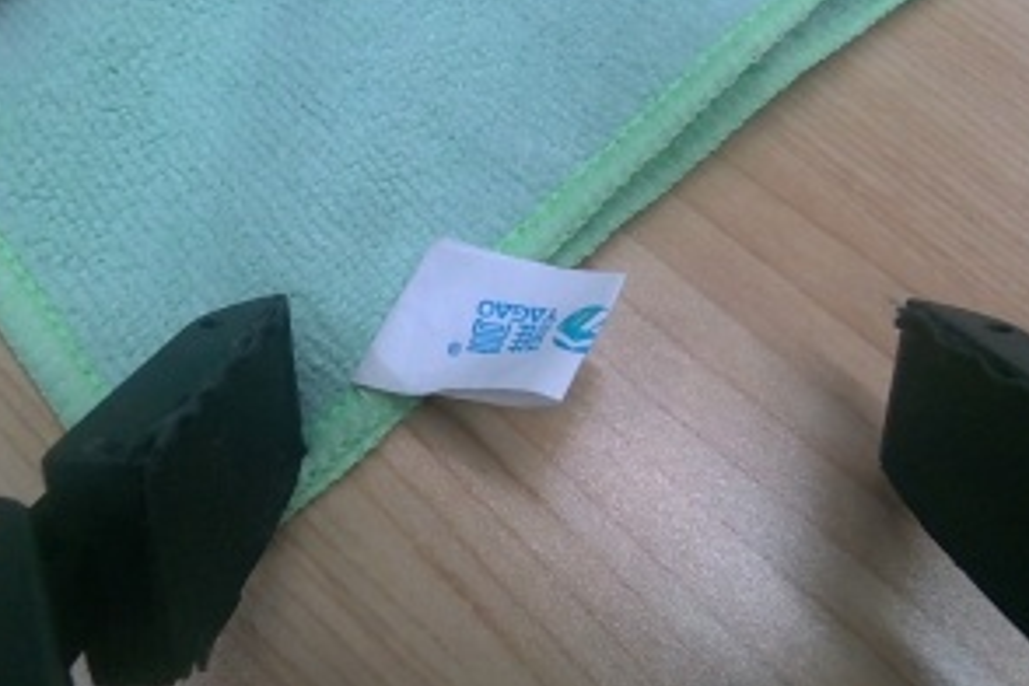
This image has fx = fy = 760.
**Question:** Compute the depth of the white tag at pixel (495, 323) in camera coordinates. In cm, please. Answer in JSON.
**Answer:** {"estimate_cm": 9.2}

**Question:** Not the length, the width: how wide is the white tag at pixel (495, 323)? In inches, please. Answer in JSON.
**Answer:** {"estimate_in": 1.0}

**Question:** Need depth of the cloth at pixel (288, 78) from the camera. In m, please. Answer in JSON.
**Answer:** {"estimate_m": 0.126}

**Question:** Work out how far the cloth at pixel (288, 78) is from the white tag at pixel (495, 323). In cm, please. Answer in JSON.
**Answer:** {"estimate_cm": 6.3}

